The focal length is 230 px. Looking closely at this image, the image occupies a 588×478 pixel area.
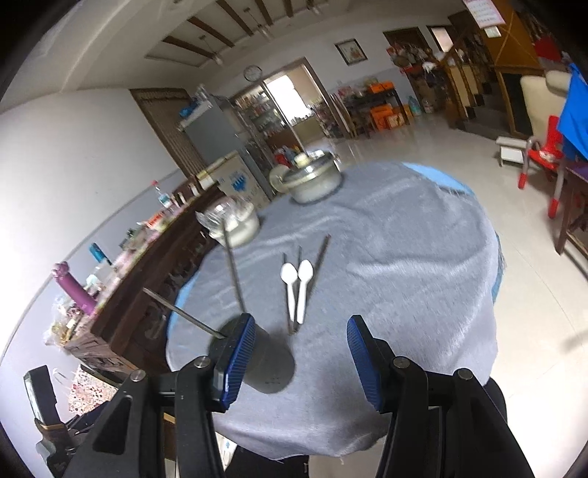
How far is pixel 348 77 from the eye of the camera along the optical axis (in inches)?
132.91

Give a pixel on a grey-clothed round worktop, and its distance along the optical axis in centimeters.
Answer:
(423, 257), 32.4 centimeters

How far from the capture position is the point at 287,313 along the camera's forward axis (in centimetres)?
39.3

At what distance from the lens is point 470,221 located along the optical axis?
0.315m

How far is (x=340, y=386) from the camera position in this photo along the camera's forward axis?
9.63 inches

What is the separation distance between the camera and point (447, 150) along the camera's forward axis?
1.788 meters

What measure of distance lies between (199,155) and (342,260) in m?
3.231

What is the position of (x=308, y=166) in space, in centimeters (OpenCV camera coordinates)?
(3.1, -28.5, 65.5)

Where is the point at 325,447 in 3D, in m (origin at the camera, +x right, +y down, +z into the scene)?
(0.031, 0.218, 0.194)

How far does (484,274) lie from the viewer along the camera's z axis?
0.238m

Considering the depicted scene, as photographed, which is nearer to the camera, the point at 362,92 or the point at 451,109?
the point at 451,109

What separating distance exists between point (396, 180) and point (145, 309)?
0.806 meters

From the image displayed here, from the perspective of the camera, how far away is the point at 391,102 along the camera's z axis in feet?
10.598

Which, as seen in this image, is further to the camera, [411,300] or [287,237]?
[287,237]

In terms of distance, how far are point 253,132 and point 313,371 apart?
4127 millimetres

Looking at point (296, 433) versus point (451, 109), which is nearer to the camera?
point (296, 433)

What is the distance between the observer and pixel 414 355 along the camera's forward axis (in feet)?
0.740

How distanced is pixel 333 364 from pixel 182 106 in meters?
4.151
